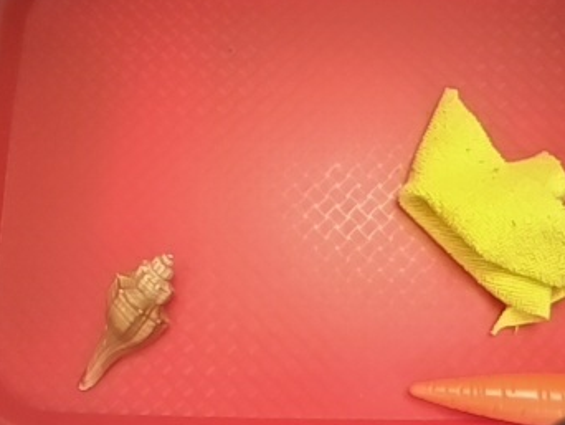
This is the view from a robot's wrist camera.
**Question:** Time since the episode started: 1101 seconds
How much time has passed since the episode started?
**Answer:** 1101 seconds have passed since the episode started.

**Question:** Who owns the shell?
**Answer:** The photo can't show who owns the shell, so I can't tell.

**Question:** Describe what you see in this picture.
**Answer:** A brownish spiral shell, a crumpled yellow cloth and part of an orange carrot-like object lie on a red tray with a woven-look texture.

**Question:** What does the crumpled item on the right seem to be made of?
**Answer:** Soft textile fabric

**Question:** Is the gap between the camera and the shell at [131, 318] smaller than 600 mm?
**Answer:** Yep

